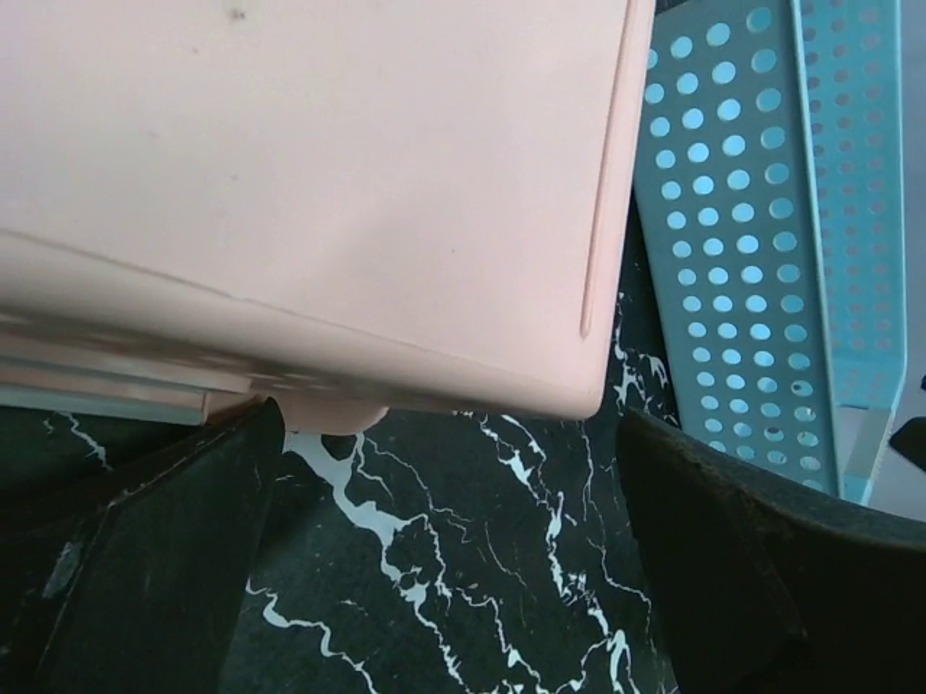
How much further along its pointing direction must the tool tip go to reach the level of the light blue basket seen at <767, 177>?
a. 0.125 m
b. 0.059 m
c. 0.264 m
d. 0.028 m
a

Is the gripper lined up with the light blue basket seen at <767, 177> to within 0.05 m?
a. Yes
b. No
b

